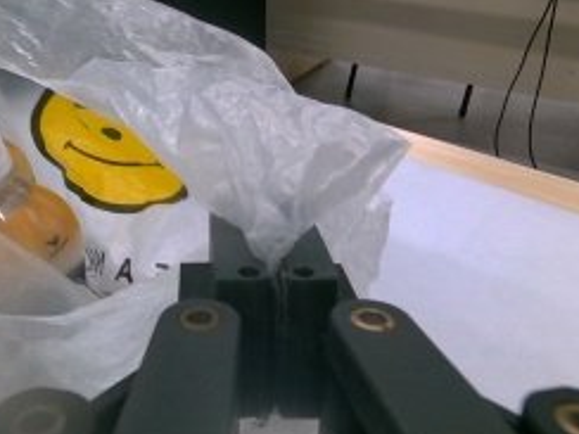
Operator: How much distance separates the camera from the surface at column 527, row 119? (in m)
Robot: 1.832 m.
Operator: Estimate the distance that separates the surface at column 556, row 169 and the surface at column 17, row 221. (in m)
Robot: 1.719 m.
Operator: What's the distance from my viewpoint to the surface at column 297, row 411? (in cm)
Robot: 8.4 cm.
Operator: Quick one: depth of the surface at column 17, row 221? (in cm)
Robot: 16.8 cm.
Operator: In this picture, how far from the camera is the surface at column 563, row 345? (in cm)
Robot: 29.2 cm.
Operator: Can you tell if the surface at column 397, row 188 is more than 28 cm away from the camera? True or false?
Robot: True.
